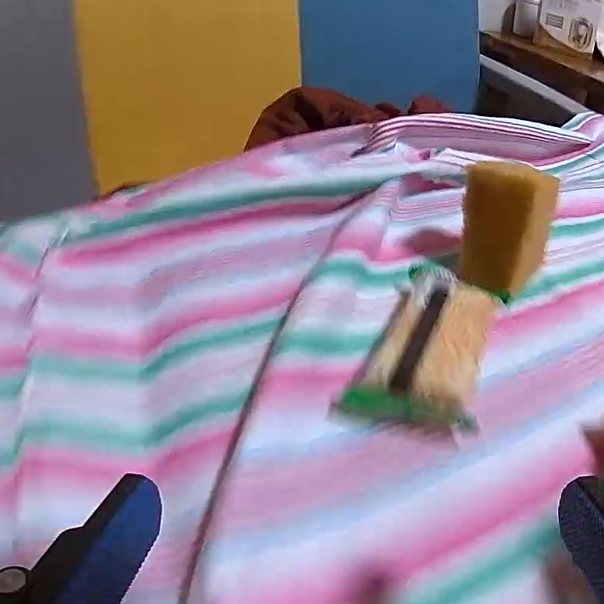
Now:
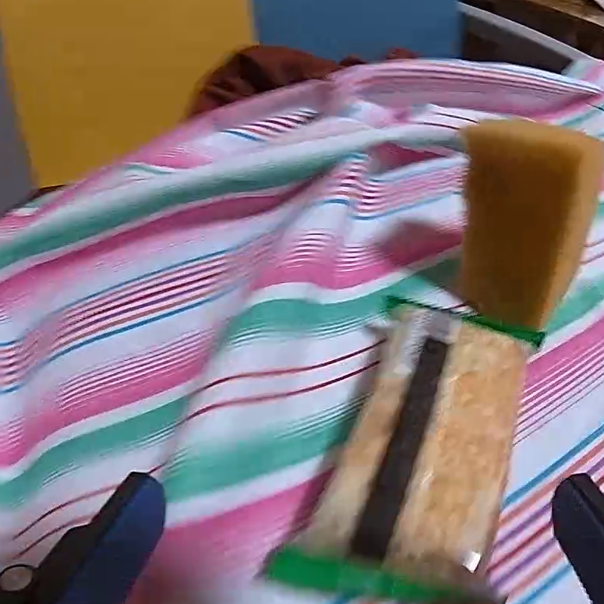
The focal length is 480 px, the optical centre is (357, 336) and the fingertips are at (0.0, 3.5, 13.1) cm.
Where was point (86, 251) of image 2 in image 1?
[199, 224]
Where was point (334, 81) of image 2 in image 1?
[375, 125]
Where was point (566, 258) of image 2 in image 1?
[528, 254]
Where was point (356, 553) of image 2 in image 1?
[392, 389]
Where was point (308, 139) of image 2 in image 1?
[358, 166]
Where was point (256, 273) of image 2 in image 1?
[326, 248]
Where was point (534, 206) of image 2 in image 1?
[507, 219]
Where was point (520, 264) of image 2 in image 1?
[496, 255]
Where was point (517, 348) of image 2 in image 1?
[490, 300]
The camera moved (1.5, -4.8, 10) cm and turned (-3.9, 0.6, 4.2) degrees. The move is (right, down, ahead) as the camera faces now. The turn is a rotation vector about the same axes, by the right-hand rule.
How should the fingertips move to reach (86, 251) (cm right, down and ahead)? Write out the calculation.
Match in image 1: (199, 224)
Lens distortion: too large to triangulate
Estimated depth ≈ 20.6 cm
Right of the camera ≈ -13.3 cm
Down from the camera ≈ -4.2 cm
Offset = (right, down, depth) − fingertips = (-13.3, -4.2, 20.6) − (0.0, 3.5, 13.1) = (-13.3, -7.7, 7.5) cm
Would the fingertips close on that exact spot? no
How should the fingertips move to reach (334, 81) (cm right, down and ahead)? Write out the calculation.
Match in image 1: (375, 125)
Lens distortion: too large to triangulate
Estimated depth ≈ 25.2 cm
Right of the camera ≈ -1.3 cm
Down from the camera ≈ -15.0 cm
Offset = (right, down, depth) − fingertips = (-1.3, -15.0, 25.2) − (0.0, 3.5, 13.1) = (-1.3, -18.5, 12.1) cm
Would the fingertips close on that exact spot? no
